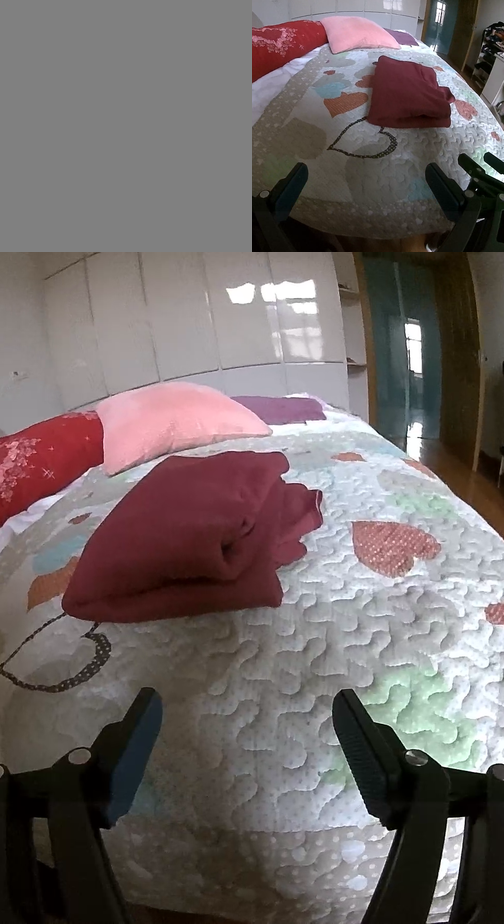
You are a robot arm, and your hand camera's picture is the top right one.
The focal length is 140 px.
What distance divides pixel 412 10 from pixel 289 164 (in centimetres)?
239.0

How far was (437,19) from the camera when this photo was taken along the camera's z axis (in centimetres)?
219.9

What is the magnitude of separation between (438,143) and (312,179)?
24.9 centimetres

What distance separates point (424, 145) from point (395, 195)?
114 mm

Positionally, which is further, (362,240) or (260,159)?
(260,159)

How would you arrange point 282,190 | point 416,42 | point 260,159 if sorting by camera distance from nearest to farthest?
point 282,190 < point 260,159 < point 416,42

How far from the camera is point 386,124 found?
10.96 inches

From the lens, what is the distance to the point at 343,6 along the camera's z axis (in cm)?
145.1

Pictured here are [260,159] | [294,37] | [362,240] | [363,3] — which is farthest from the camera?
[363,3]

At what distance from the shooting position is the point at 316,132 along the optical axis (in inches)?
10.10

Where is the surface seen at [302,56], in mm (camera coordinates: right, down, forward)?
(-377, -355, 563)

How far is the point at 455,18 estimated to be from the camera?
6.905 feet

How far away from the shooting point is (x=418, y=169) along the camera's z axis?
22.9 centimetres

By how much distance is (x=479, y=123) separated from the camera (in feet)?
1.088

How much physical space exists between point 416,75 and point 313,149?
0.998 feet

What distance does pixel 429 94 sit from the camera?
276 millimetres

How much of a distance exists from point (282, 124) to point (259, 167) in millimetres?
113

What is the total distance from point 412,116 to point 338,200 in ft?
0.656

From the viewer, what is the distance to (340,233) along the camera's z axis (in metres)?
0.153

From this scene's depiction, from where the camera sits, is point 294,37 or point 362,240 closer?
point 362,240

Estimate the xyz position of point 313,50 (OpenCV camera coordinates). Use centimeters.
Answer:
(-35.1, -42.6, 63.6)

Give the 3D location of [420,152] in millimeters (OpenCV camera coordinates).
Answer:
(80, 50, 253)

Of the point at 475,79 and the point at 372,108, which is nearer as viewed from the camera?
the point at 372,108
